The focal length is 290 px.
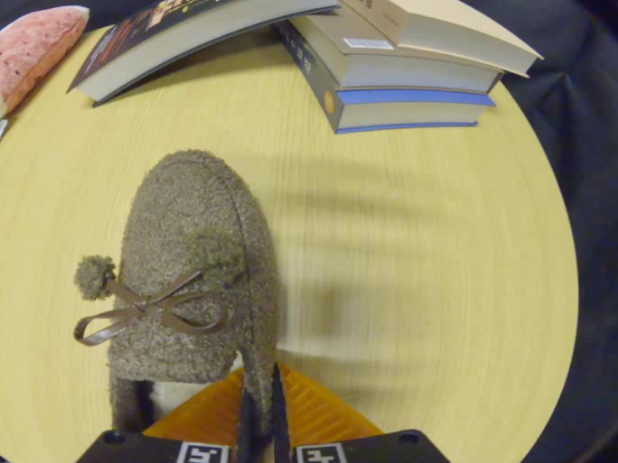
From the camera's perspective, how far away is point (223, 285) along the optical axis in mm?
120

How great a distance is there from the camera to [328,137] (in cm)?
21.8

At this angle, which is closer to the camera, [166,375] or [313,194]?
[166,375]

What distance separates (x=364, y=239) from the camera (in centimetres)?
19.0

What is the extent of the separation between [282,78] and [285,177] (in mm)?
127

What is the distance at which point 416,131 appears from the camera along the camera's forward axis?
0.767ft

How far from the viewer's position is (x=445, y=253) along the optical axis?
0.195m

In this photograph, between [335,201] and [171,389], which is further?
[335,201]

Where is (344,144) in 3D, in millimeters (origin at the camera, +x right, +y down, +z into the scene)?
(29, -77, 217)

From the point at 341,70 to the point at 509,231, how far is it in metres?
0.200

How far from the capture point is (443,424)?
0.145 m

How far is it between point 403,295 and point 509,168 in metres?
0.199

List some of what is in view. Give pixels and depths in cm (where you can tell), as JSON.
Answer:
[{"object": "desk", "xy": [422, 273], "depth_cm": 18.7}, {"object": "ribbon bow", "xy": [146, 311], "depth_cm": 10.5}, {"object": "shoe", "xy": [191, 273]}, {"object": "plush toy", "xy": [2, 72]}, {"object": "pompom", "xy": [95, 277]}]

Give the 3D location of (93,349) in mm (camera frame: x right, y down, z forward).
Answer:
(-138, 89, 136)

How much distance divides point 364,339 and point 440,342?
5.8cm

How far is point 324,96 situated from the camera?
0.689ft

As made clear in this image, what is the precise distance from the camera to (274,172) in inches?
7.91
